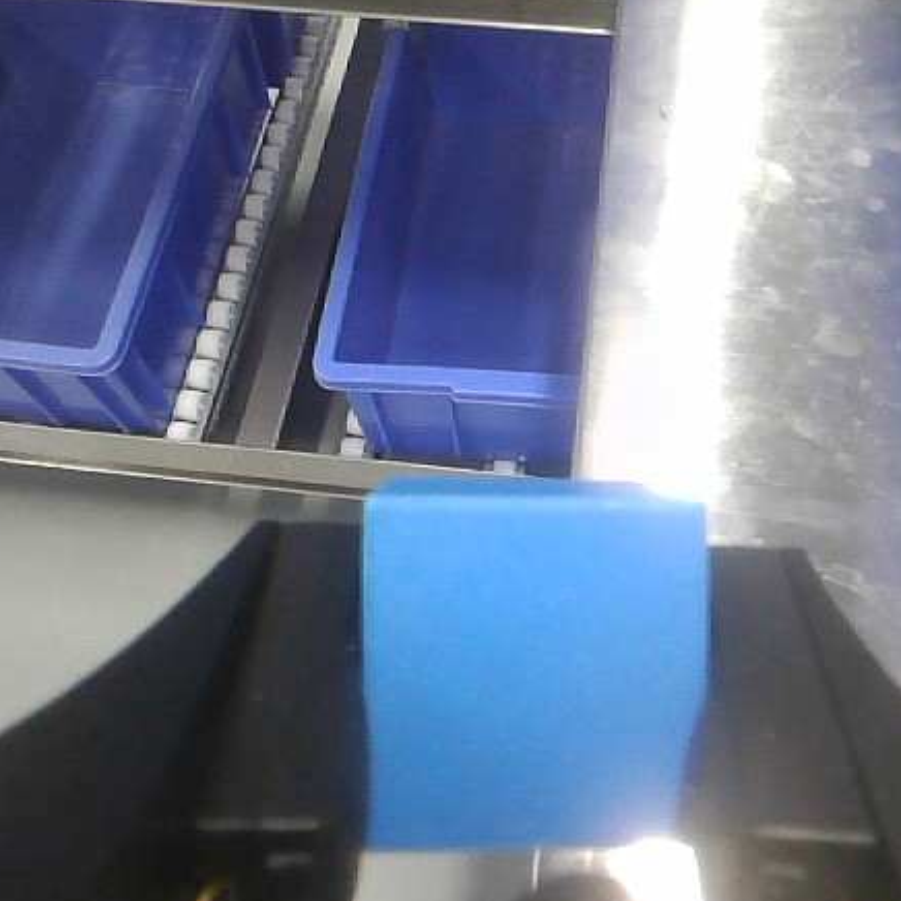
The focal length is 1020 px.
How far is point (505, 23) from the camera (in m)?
0.573
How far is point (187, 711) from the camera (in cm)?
7.9
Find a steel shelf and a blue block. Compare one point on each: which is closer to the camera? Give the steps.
Steel shelf: pixel (75, 443), depth ≈ 91.9 cm
Blue block: pixel (538, 664), depth ≈ 9.6 cm
Comparison: 9.6 < 91.9
Answer: blue block
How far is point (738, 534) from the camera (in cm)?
26.6
